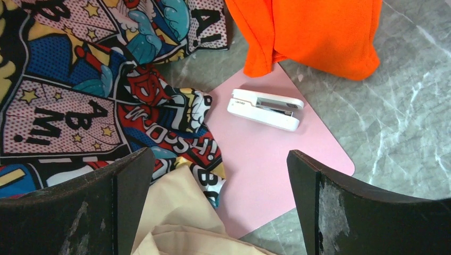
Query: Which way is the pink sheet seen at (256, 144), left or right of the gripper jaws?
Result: Right.
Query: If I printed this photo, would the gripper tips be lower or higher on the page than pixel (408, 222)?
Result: Higher.
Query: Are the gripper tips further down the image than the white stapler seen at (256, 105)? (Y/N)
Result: Y.
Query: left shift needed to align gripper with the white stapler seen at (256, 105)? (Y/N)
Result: N.
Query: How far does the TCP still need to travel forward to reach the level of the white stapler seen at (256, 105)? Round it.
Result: 15 centimeters.
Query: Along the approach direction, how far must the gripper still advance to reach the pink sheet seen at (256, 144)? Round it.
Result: 12 centimeters.
